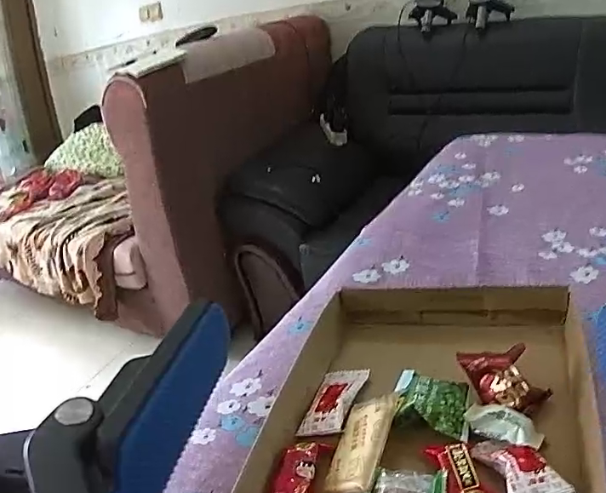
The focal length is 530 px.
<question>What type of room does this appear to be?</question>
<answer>A domestic living area.</answer>
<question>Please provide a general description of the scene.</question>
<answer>An open cardboard box holding several wrapped packets in red, green, beige and white rests on a purple cloth with a floral pattern. Behind it stand a black sofa and a reddish-brown upholstered piece of furniture, with patterned blankets and a green pillow to the left. A blue and black object is visible in the left foreground.</answer>
<question>Of the two, the shallow cardboard tray at 595,456 and the black sofa at 585,81, which is closest to the camera? Tell me briefly.</question>
<answer>The shallow cardboard tray.</answer>
<question>I need the depth offset of the surface at 118,223 relative to the beige bar at 359,444, please. Tell me briefly.</question>
<answer>Something like 1.39 m.</answer>
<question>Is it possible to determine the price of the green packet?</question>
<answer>No, the photo cannot show its price.</answer>
<question>hey which is further back, the red packet at 504,379 or the surface at 151,68
Answer in a sentence.</question>
<answer>I think the surface at 151,68.</answer>
